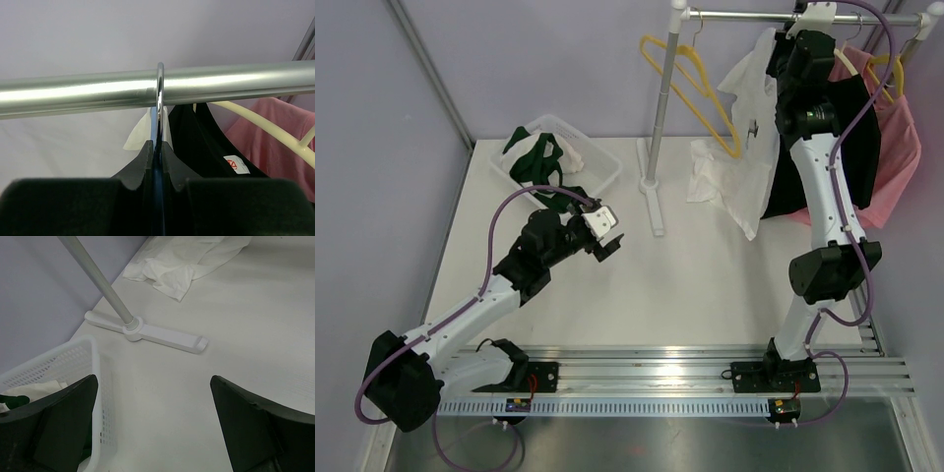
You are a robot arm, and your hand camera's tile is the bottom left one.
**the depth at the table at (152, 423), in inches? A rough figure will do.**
14 inches

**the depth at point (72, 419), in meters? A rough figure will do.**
0.10 meters

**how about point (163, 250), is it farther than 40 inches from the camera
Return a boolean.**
false

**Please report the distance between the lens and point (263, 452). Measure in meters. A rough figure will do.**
0.08 meters

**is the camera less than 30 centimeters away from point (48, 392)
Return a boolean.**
false

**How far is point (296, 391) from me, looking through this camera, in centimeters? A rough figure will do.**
29 centimeters

